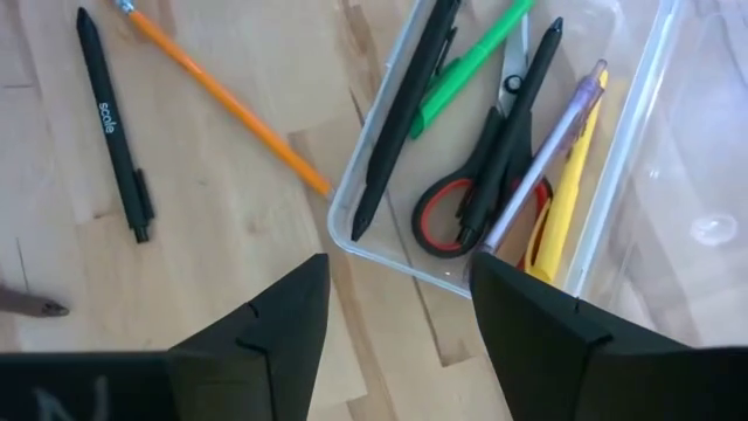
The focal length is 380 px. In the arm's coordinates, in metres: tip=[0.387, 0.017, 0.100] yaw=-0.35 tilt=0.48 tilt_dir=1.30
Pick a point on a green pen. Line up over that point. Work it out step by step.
Green pen: at (470, 59)
Spot straight below the gripper: (398, 265)
Offset right in the image ≈ 0.042 m
Offset up in the image ≈ 0.119 m
Image right, in the arm's axes = (cos(yaw), sin(yaw)) = (cos(-0.35), sin(-0.35)) = (0.939, -0.343)
Image up, in the arm's axes = (-sin(yaw), cos(yaw)) = (0.343, 0.939)
Move = offset right * image right + offset up * image up = 0.042 * (0.939, -0.343) + 0.119 * (0.343, 0.939) = (0.080, 0.097) m
Target = tip + move = (0.387, 0.017) + (0.080, 0.097) = (0.467, 0.114) m
Length of the move = sqrt(0.080^2 + 0.097^2) = 0.126 m
Lined up to begin with (within 0.02 m)? 0.126 >= 0.02, so no
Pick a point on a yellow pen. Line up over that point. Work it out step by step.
Yellow pen: at (568, 197)
Spot straight below the gripper: (398, 265)
Offset right in the image ≈ 0.091 m
Offset up in the image ≈ 0.037 m
Image right, in the arm's axes = (cos(yaw), sin(yaw)) = (cos(-0.35), sin(-0.35)) = (0.939, -0.343)
Image up, in the arm's axes = (-sin(yaw), cos(yaw)) = (0.343, 0.939)
Move = offset right * image right + offset up * image up = 0.091 * (0.939, -0.343) + 0.037 * (0.343, 0.939) = (0.098, 0.004) m
Target = tip + move = (0.387, 0.017) + (0.098, 0.004) = (0.485, 0.021) m
Length of the move = sqrt(0.098^2 + 0.004^2) = 0.098 m
Lined up to begin with (within 0.02 m)? 0.098 >= 0.02, so no
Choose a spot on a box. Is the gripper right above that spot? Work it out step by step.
Box: at (634, 126)
Spot straight below the gripper: (398, 265)
Offset right in the image ≈ 0.145 m
Offset up in the image ≈ 0.084 m
Image right, in the arm's axes = (cos(yaw), sin(yaw)) = (cos(-0.35), sin(-0.35)) = (0.939, -0.343)
Image up, in the arm's axes = (-sin(yaw), cos(yaw)) = (0.343, 0.939)
Move = offset right * image right + offset up * image up = 0.145 * (0.939, -0.343) + 0.084 * (0.343, 0.939) = (0.165, 0.029) m
Target = tip + move = (0.387, 0.017) + (0.165, 0.029) = (0.552, 0.046) m
Length of the move = sqrt(0.165^2 + 0.029^2) = 0.168 m
Lined up (within 0.02 m)? 0.168 >= 0.02, so no
